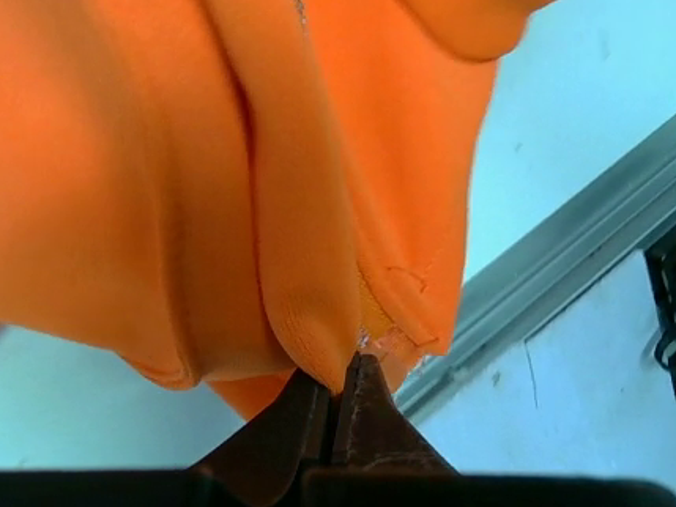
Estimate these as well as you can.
Operator: Which is closer to the camera if you compare the jacket at pixel x=111, y=151 and point x=564, y=388?
Robot: The jacket at pixel x=111, y=151 is the nearer one.
Operator: Please verify whether the lens is less than 4 inches from point x=19, y=350. (yes/no)
Robot: no
Operator: Please determine how far apart point x=664, y=276 and the jacket at pixel x=111, y=151 are.
Robot: ~12.1 inches
Operator: I'm trying to tell which is farther from the camera, point x=664, y=276 or point x=130, y=96.
Robot: Point x=664, y=276 is farther.
